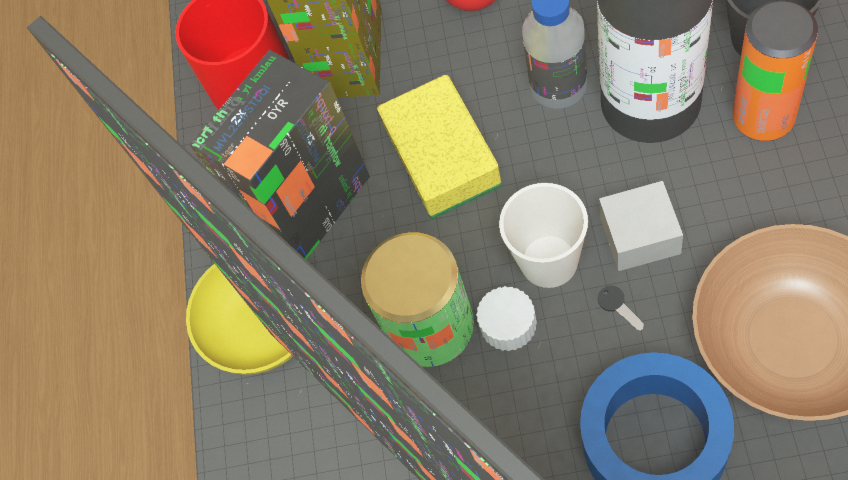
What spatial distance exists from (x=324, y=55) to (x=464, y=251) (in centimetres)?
21.2

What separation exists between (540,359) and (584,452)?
0.298ft

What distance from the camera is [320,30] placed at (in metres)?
0.972

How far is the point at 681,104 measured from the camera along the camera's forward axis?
952mm

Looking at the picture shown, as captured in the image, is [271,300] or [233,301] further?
[233,301]

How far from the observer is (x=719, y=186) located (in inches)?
38.24

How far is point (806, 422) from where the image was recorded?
34.52 inches

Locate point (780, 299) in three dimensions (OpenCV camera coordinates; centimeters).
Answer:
(28.5, 4.8, 91.7)

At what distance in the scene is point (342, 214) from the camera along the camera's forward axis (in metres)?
1.018

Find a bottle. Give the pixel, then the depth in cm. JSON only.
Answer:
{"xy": [555, 53], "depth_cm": 95.1}

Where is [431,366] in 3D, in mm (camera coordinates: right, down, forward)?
(6, 104, 939)

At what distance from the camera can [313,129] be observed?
2.965 feet

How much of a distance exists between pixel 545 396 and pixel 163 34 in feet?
5.192

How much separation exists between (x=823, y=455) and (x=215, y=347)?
0.493 m

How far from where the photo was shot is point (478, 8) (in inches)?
41.90

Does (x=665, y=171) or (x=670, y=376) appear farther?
(x=665, y=171)

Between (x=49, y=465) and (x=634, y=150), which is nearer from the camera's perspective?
(x=634, y=150)

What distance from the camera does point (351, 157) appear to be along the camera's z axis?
3.217ft
